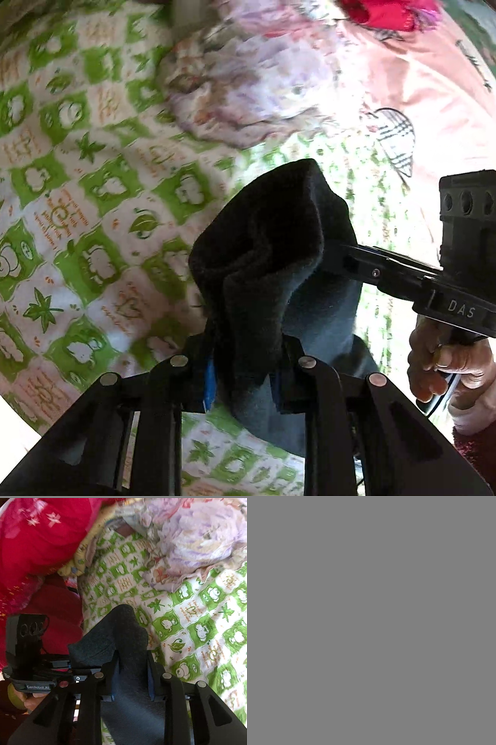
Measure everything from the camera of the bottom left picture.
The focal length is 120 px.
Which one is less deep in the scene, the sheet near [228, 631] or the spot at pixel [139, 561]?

The nearer one is the sheet near [228, 631].

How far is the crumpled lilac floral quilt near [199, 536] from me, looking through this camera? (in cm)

It's 12.3 centimetres away.

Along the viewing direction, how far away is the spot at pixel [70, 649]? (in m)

Roughly 0.157 metres from the viewpoint.

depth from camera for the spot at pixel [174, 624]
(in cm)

The spot at pixel [174, 624] sits about 17.8 centimetres away.

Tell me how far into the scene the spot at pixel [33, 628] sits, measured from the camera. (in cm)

Around 15.1 centimetres.

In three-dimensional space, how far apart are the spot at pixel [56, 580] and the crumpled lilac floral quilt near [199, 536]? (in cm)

Roughly 46.0 centimetres.

